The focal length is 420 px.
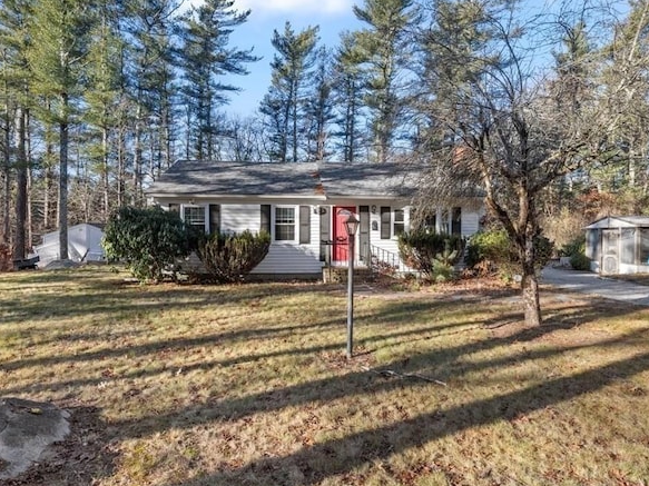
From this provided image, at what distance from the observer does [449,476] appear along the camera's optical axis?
3.09m

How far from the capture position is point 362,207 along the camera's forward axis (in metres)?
13.7

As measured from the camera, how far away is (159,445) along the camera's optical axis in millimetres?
3489

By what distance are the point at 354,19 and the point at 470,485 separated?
24778 millimetres

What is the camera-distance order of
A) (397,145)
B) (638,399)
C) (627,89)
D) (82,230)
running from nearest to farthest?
(638,399), (627,89), (397,145), (82,230)

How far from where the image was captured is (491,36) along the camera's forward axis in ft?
21.0

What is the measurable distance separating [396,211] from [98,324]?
9258mm

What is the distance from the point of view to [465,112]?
20.6 ft

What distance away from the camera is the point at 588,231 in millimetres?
18835

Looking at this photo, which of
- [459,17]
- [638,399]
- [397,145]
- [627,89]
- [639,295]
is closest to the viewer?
[638,399]

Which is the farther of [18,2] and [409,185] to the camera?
[18,2]

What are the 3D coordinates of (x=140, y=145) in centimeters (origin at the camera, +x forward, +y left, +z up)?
(2304, 985, 526)

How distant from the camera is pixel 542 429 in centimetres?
373

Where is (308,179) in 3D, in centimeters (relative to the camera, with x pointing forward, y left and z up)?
(1480, 54, 220)

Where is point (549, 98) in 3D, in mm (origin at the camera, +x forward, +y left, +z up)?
(5873, -3128, 2011)

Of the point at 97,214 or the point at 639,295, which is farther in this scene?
the point at 97,214

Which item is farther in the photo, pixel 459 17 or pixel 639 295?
pixel 639 295

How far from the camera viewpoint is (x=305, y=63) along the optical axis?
26.6 m

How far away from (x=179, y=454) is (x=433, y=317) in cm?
533

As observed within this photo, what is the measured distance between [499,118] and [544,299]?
5.29 m

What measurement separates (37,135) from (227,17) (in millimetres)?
12895

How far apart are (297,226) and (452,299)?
5.77 metres

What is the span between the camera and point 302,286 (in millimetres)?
11335
